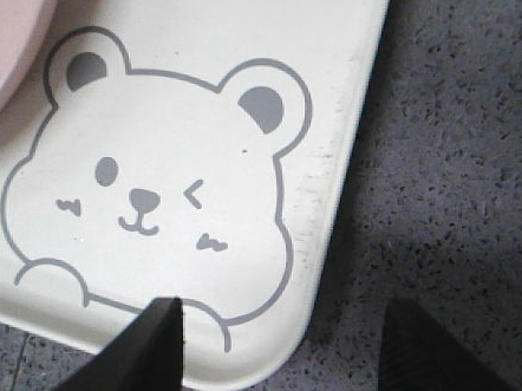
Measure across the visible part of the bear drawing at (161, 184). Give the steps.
Physical span ≈ 8.3 cm
Endpoints: (122, 307), (195, 77)
Span in the image = √((195 − 122)² + (307 − 77)²) = 241 px
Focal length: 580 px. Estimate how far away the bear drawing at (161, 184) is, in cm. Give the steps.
Distance = focal length × physical span ÷ span in the image = 580 × 8.3 ÷ 241 = 20.0 cm
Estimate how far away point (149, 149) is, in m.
0.206
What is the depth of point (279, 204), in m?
0.193
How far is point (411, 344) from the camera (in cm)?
10.0
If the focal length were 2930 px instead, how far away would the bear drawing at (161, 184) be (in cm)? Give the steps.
Distance = focal length × physical span ÷ span in the image = 2930 × 8.3 ÷ 241 = 100.9 cm
